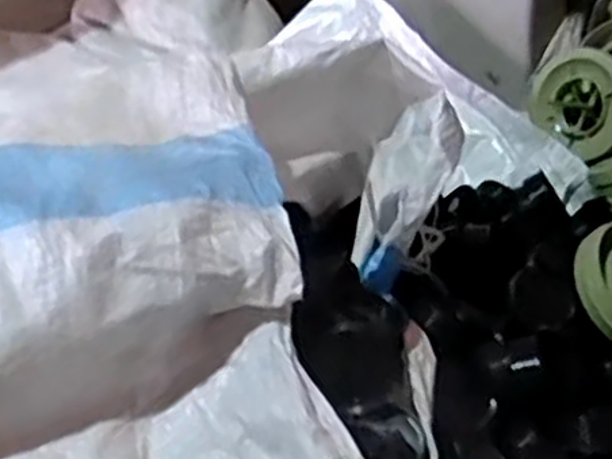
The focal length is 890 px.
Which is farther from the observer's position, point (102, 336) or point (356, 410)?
point (356, 410)

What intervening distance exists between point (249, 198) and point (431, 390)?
20.9 centimetres

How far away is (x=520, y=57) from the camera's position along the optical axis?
3.710ft

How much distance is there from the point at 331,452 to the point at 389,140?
343 mm

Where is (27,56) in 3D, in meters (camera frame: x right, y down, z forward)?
(-0.355, -0.222, 1.160)

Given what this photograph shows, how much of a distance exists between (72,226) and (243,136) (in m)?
0.167

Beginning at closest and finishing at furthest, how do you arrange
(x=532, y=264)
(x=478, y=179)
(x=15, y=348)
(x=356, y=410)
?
1. (x=15, y=348)
2. (x=356, y=410)
3. (x=532, y=264)
4. (x=478, y=179)

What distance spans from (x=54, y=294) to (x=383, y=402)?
10.16 inches

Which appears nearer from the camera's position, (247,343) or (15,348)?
(15,348)

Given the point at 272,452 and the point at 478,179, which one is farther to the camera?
the point at 478,179

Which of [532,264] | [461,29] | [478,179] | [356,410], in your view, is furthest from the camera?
[461,29]

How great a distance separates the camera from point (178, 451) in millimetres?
651

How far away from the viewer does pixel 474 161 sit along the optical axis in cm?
108.9

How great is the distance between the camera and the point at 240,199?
0.673 meters

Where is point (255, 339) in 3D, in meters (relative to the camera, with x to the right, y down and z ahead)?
(-0.038, 0.084, 0.683)

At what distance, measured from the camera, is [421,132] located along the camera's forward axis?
0.792 meters

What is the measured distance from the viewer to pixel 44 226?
2.023 ft

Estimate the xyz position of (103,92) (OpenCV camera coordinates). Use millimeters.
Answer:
(-171, -116, 764)

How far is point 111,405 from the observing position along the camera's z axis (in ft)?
2.179

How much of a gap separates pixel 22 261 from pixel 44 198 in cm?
5.5

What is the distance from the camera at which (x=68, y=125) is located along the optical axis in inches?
28.63

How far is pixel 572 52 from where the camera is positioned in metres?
1.104

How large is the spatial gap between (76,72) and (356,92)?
1.488ft
